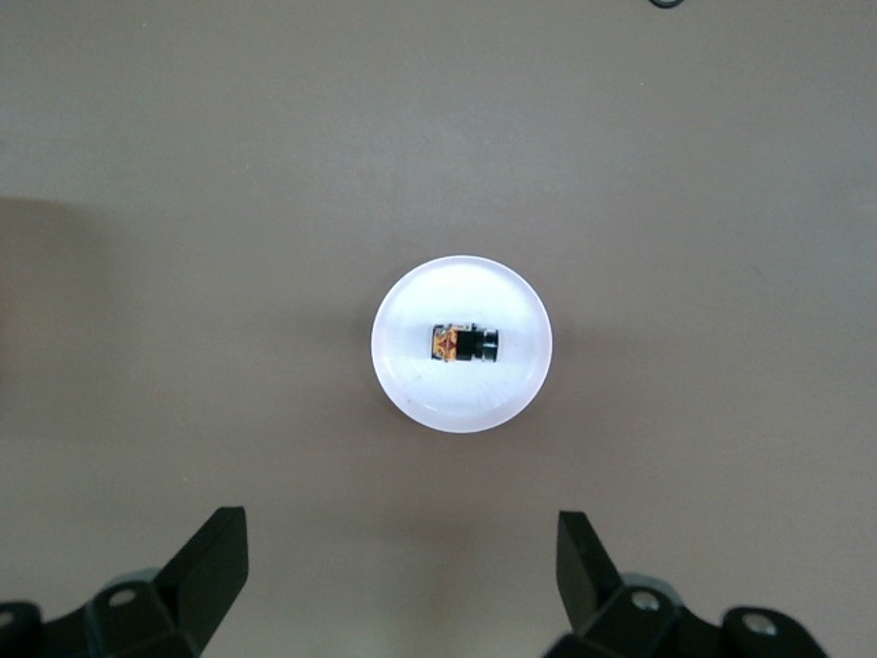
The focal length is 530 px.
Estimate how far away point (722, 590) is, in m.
0.602
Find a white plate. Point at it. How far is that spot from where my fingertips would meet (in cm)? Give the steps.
Where the fingertips would meet: at (407, 524), depth ≈ 16.4 cm
White plate: at (461, 396), depth ≈ 56.9 cm
Forward = object depth - fingertip depth = 56.9 - 16.4 = 40.5 cm
Right of the fingertips ≈ 3.1 cm
Down from the fingertips ≈ 1.0 cm
Distance = sqrt(forward^2 + right^2 + down^2) = sqrt(40.5^2 + 3.1^2 + 1.0^2) = 40.6 cm
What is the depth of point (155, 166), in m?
0.536
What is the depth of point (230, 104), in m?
0.525
